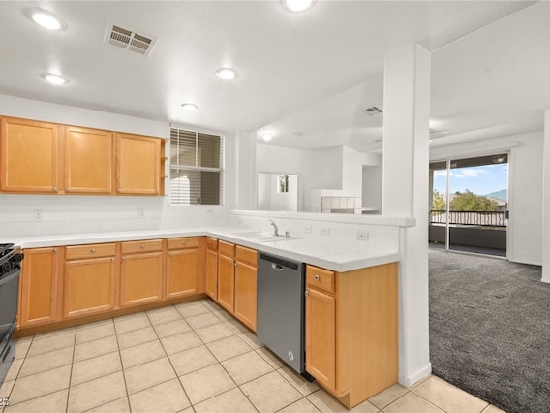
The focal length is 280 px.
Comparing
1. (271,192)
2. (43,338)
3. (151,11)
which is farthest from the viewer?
(271,192)

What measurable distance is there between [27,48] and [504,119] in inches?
256

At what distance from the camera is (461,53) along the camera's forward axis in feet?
8.67

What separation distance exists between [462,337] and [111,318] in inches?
143

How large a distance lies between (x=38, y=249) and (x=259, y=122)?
2.99m

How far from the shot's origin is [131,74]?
2.50 meters

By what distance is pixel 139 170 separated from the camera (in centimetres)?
349

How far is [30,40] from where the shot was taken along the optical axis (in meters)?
1.96

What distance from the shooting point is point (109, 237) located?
2.99 m

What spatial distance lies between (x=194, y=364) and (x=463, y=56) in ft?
11.9

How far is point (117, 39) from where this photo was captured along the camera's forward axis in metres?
1.98

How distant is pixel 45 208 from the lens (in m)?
3.14

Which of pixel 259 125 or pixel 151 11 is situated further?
pixel 259 125

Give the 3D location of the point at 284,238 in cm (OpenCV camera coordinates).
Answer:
(9, 35, 302)

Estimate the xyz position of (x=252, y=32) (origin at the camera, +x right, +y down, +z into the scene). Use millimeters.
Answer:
(-160, -1201, 1925)

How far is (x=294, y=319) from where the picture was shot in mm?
2086

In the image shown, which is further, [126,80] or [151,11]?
[126,80]

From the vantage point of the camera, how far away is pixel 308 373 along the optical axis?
2.09 meters

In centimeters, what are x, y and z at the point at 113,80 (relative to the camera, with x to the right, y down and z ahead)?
(-155, -121, 263)

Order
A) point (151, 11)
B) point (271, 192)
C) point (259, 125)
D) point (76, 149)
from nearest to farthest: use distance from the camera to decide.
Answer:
point (151, 11) < point (76, 149) < point (259, 125) < point (271, 192)

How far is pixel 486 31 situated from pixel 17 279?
430cm

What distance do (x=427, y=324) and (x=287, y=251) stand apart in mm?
1207

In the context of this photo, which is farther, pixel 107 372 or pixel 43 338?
pixel 43 338
